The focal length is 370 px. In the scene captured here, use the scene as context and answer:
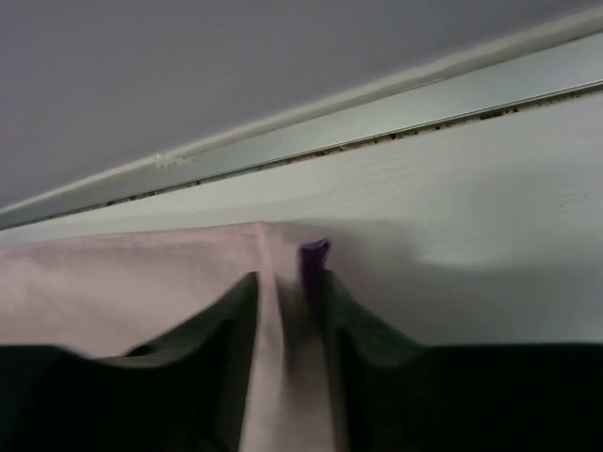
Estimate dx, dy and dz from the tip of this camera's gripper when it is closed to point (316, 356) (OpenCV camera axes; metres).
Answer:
(0.011, 0.043, 0.032)

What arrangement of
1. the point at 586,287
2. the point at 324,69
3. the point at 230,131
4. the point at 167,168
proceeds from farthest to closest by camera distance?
1. the point at 167,168
2. the point at 230,131
3. the point at 324,69
4. the point at 586,287

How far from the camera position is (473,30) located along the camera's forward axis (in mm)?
150

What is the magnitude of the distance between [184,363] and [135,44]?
0.152 metres

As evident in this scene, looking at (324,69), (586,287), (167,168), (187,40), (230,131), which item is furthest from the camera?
(167,168)

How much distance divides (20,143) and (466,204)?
1.043 feet

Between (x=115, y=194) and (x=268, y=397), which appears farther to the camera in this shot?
(x=115, y=194)

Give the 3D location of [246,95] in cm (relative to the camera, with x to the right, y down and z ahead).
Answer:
(-3.2, -7.4, 20.7)

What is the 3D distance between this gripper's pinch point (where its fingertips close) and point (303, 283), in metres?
0.038

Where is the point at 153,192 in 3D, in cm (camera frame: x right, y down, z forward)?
(-12.3, -3.0, 30.3)

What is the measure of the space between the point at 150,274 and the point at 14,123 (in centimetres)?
13.3

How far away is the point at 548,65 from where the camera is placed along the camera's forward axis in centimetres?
14.1

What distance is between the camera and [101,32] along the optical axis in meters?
0.151

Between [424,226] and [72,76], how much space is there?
187 millimetres

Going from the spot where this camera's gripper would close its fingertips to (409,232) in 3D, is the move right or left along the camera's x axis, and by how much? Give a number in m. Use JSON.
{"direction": "right", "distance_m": 0.053}

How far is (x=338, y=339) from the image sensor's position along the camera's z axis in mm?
80

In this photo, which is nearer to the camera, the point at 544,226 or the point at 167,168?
the point at 544,226

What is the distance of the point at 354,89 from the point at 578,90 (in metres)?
0.097

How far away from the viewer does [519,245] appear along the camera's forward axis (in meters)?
0.142

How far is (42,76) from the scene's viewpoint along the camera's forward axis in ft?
0.606

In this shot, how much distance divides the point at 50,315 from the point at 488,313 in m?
0.337

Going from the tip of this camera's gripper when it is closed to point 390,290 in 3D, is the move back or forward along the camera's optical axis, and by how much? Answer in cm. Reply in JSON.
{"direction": "forward", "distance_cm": 2.2}

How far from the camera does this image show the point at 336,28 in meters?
0.150

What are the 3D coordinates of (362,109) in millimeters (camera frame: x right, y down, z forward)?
(30, -61, 190)

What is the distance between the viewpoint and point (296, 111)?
217 millimetres

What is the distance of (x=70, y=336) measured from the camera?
302 mm

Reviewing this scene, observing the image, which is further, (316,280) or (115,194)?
(115,194)
